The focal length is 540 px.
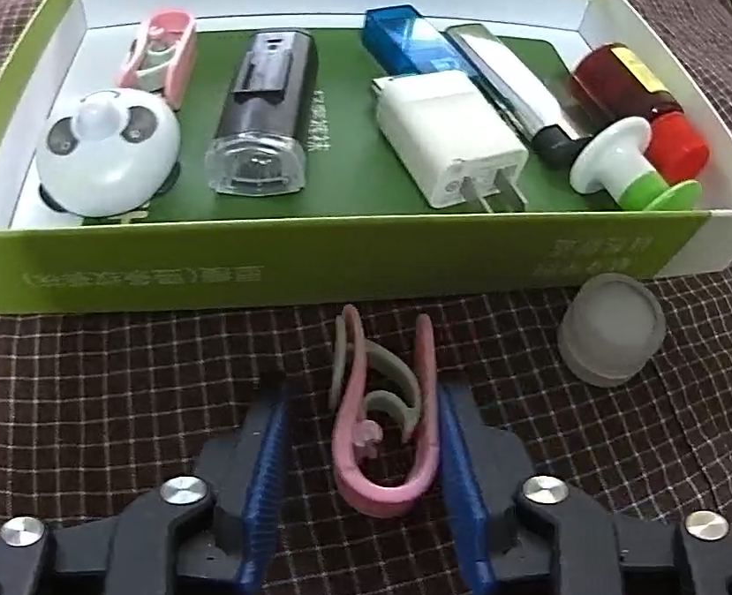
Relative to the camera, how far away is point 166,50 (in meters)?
0.166

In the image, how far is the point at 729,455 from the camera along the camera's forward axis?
4.98 inches

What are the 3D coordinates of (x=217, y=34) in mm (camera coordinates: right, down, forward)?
(-61, -106, 198)

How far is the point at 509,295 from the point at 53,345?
0.407 feet

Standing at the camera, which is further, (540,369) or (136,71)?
(136,71)

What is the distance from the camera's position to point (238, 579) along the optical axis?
2.69 inches

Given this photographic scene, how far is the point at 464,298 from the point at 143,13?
0.580 ft

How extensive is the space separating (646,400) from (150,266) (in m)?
0.133

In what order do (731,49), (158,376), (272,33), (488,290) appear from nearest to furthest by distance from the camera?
(158,376) → (488,290) → (272,33) → (731,49)

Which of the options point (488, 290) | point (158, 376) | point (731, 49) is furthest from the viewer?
point (731, 49)

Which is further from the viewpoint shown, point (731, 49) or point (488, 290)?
point (731, 49)

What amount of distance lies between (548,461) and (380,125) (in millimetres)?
119

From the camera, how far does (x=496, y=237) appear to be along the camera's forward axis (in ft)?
0.403

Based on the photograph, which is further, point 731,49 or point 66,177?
point 731,49

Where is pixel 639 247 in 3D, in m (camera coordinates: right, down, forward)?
(0.077, -0.013, 0.138)

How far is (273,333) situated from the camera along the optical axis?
13.4cm

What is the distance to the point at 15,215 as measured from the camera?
14.0 cm

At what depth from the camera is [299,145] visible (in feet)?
0.483

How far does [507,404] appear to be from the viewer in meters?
0.131

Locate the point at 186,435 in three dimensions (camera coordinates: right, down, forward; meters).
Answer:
(-0.041, 0.033, 0.118)

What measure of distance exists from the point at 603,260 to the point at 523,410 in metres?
0.047

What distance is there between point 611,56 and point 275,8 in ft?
0.454

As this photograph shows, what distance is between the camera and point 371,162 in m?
0.168
